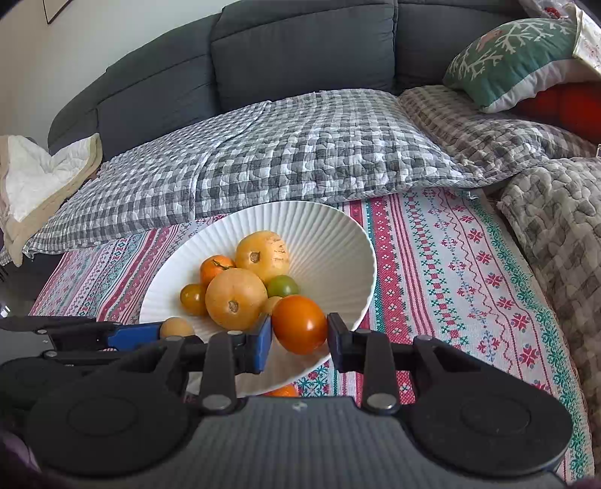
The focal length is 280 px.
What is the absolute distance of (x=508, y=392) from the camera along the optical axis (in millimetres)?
48

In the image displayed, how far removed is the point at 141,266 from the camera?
0.356 m

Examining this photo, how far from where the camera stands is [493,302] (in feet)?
0.615

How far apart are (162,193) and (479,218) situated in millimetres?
444

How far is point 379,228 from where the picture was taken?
11.59 inches

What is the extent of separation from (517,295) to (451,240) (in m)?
0.090

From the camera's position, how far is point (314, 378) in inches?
7.32

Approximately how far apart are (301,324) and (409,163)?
25.7 cm

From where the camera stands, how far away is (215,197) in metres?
0.384

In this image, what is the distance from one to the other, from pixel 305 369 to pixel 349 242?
0.119 metres

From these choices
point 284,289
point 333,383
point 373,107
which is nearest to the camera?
point 333,383

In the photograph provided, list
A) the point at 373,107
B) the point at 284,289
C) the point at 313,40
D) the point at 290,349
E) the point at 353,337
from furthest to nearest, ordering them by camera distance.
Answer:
the point at 313,40
the point at 373,107
the point at 284,289
the point at 290,349
the point at 353,337

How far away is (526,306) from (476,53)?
438mm

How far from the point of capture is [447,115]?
414 mm

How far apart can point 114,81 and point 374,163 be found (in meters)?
1.180

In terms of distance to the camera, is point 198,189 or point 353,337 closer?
point 353,337

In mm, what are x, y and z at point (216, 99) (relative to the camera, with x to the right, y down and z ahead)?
(-277, -525, 813)

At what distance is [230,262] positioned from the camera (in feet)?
0.838

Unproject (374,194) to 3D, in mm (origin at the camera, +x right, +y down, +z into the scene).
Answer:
(87, -70, 308)

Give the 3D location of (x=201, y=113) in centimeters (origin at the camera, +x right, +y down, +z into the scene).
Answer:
(-32.2, -47.1, 80.9)

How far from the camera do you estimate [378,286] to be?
0.773ft

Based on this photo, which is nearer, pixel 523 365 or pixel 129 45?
pixel 523 365
